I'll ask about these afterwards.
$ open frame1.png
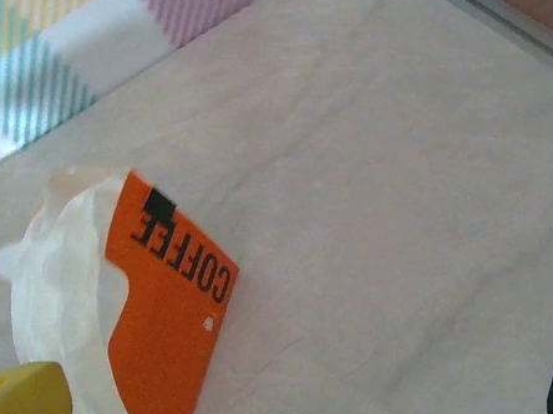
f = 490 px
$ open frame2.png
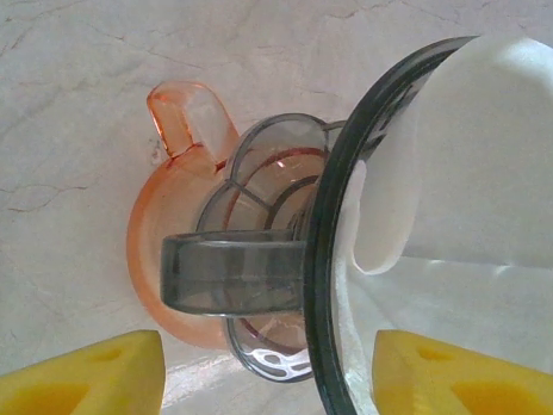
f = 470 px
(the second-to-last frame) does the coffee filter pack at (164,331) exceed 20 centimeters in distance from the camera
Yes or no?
Yes.
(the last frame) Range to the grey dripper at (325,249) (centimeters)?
About 9.3 centimeters.
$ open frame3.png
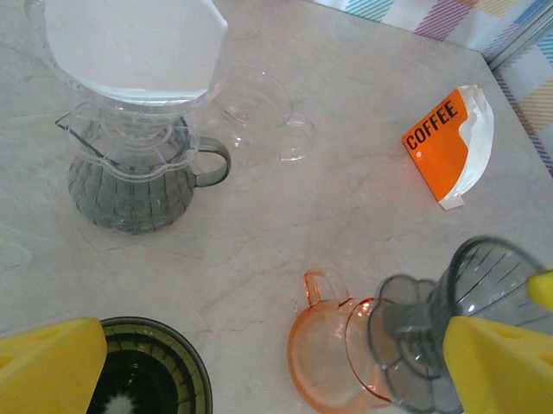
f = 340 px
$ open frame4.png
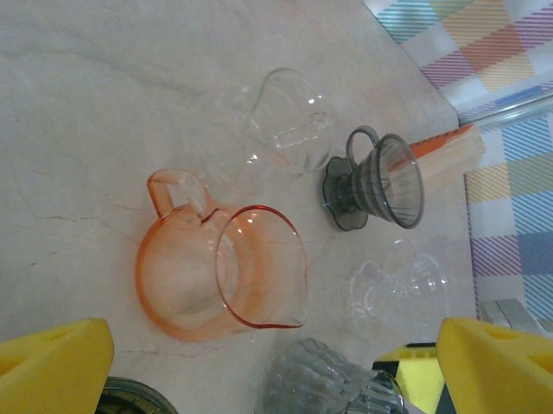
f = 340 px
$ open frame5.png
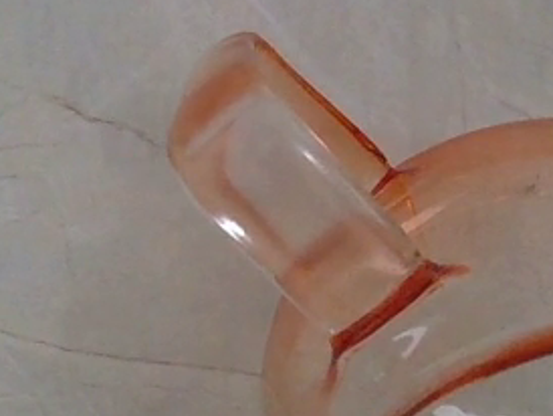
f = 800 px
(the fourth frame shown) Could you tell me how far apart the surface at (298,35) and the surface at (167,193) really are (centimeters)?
About 30.2 centimeters.
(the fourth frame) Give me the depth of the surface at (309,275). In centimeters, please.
About 36.2 centimeters.
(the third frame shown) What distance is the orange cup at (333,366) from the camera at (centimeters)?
About 32.4 centimeters.
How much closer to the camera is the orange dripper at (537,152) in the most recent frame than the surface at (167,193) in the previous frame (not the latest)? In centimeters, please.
4.0 centimeters.
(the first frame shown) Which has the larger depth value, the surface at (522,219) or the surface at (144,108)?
The surface at (144,108).
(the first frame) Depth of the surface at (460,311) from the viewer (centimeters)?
About 25.5 centimeters.
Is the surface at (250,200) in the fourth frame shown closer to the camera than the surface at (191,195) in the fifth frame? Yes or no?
No.
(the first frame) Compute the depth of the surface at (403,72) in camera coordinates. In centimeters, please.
About 35.8 centimeters.
